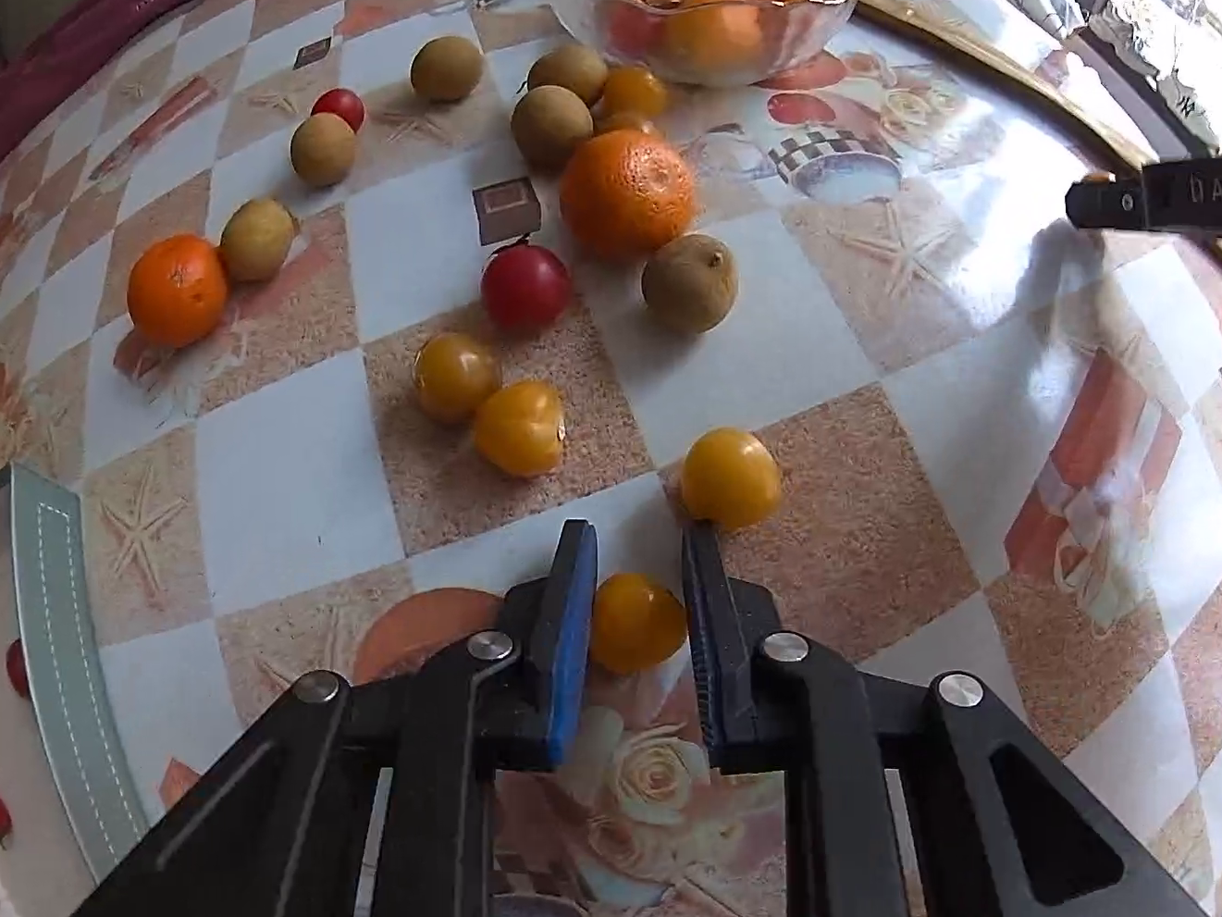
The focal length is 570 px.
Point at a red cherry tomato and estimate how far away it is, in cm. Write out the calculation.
Location: (524, 282)
Opposite edges: (510, 245), (541, 329)
Size in the image = √((541 − 510)² + (329 − 245)²) = 90 px
Real size ≈ 2.3 cm
Depth = focal length × real size / size in the image = 570 × 2.3 / 90 = 14.6 cm
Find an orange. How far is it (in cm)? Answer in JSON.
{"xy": [626, 186], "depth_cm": 13.7}
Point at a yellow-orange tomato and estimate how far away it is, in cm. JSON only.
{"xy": [636, 616], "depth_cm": 11.1}
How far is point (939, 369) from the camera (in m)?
0.149
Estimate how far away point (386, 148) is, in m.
0.185
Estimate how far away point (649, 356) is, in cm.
15.0
